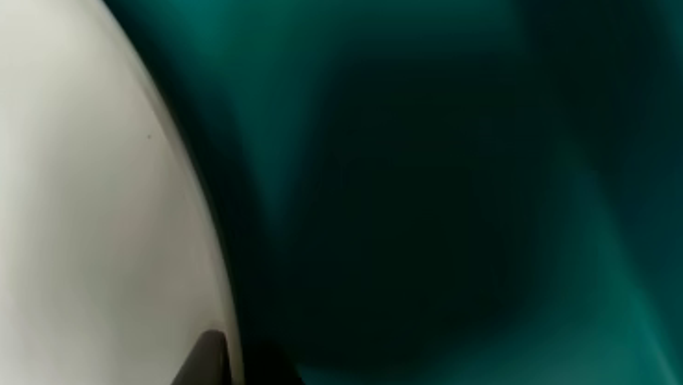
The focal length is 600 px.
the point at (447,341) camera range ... 9.8 cm.
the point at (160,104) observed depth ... 9.4 cm.
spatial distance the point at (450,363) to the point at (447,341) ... 0.4 cm.
